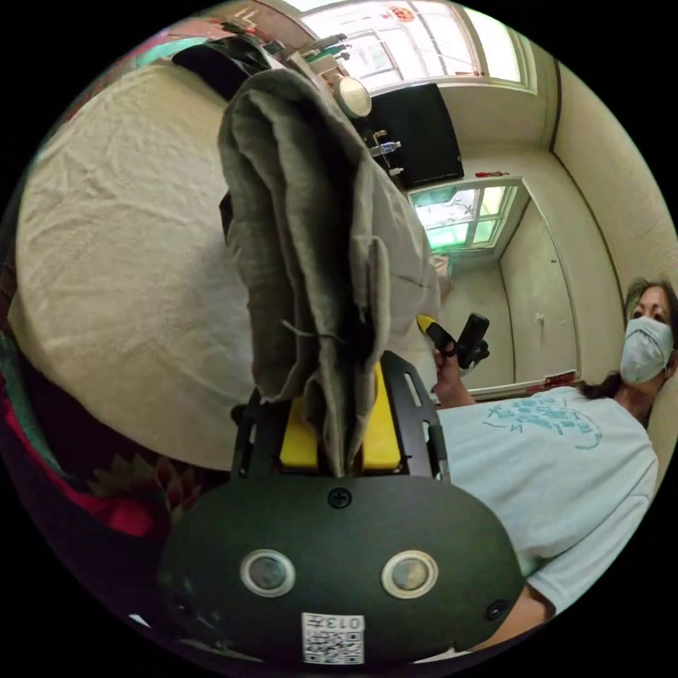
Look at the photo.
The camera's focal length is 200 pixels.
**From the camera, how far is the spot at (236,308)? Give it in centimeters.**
Approximately 21.6 centimeters.

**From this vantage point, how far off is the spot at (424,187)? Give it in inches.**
Approximately 55.4 inches.

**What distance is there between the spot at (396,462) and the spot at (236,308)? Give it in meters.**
Approximately 0.229 meters.

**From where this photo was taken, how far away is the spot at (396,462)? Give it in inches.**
Approximately 2.4 inches.

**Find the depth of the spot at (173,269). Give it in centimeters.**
Approximately 14.4 centimeters.

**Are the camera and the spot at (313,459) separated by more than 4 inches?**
No.

